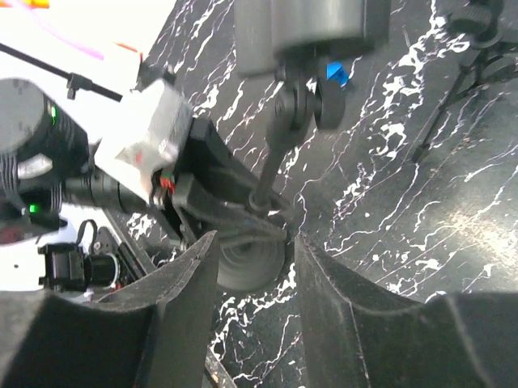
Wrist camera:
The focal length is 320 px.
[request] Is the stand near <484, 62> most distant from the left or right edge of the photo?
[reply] left
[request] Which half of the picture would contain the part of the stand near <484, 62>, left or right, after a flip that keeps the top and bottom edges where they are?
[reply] left
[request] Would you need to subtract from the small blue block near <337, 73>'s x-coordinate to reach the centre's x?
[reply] yes
